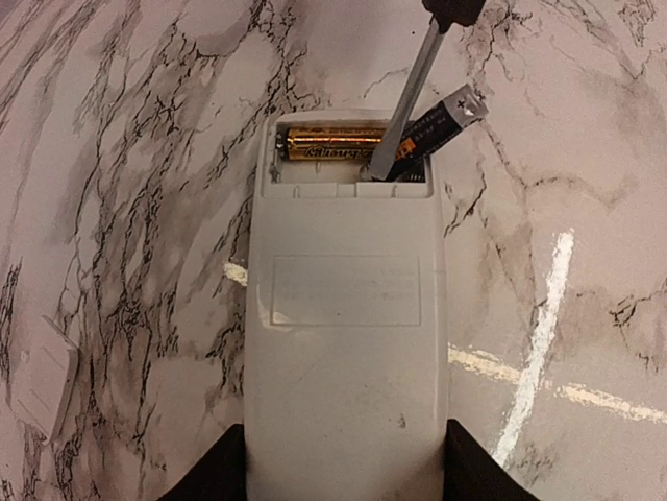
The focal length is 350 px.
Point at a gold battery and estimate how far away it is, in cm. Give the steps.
Pixel: (297, 143)
Edges: (330, 127), (330, 159)
Size in the image = 159 − 127 = 32 px
Actual size ≈ 1.0 cm
Depth = focal length × actual size ÷ size in the image = 350 × 1.0 ÷ 32 = 10.9 cm
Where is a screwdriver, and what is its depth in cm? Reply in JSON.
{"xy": [452, 16], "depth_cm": 5.9}
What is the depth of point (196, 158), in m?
0.124
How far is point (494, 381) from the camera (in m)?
0.097
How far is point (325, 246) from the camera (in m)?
0.092
